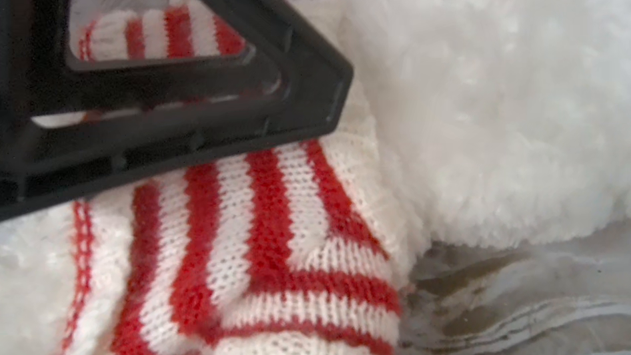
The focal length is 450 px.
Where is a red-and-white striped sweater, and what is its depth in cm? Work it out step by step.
Location: (240, 275)
Opposite edges: (75, 285), (405, 270)
Span in the image = √((405 - 75)² + (285 - 270)²) = 330 px
Physical span ≈ 7.7 cm
Depth = focal length · physical span / span in the image = 450 · 7.7 / 330 = 10.5 cm
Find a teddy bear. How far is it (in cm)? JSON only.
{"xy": [577, 12], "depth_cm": 10.6}
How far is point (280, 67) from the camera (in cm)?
8.9
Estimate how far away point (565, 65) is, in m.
0.11
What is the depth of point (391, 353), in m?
0.10
